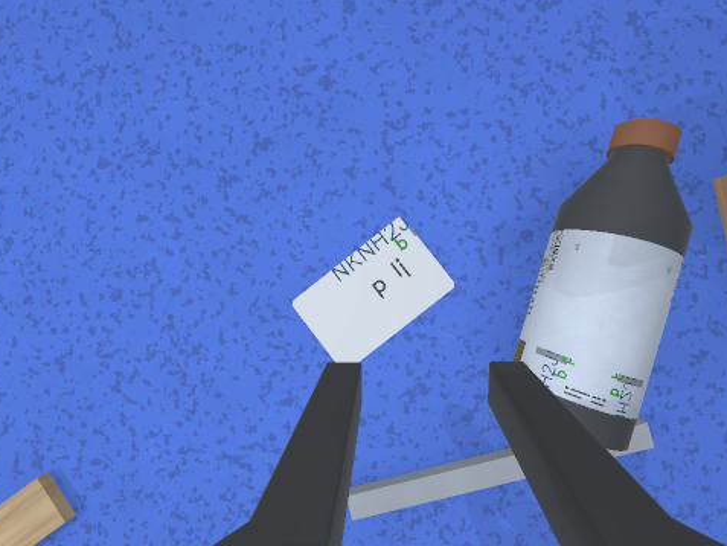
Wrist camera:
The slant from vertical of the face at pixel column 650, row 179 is 60°.
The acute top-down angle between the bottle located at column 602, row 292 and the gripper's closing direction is 73°.
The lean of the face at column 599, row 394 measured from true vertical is 87°.
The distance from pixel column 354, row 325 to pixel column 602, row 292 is 13.3 cm.
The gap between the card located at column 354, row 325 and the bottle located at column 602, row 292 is 4.4 cm.
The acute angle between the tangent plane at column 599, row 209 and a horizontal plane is 43°.
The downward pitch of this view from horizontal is 83°.
